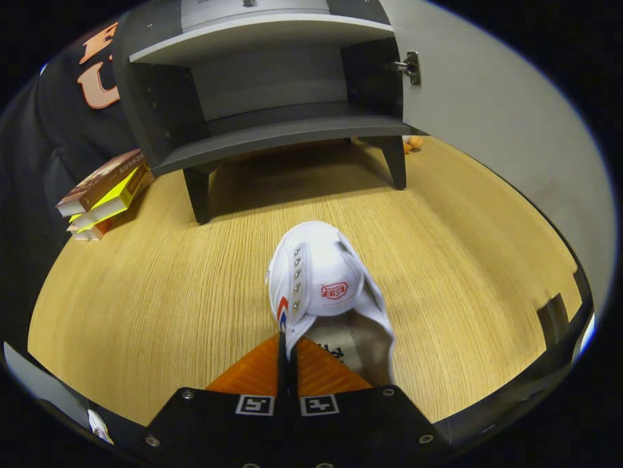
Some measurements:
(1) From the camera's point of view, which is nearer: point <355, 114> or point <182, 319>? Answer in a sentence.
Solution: Point <182, 319> is nearer the lens.
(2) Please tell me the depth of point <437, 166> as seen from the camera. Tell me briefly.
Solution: Maybe 372 millimetres.
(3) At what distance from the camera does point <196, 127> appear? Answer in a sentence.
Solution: It's 334 millimetres away.
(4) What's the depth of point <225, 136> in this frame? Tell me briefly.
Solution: About 253 millimetres from the camera.
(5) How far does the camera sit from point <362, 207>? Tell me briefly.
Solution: Approximately 288 millimetres.
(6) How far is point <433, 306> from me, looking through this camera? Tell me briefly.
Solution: Estimated at 177 millimetres.
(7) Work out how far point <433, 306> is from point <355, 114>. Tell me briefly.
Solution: About 303 millimetres apart.
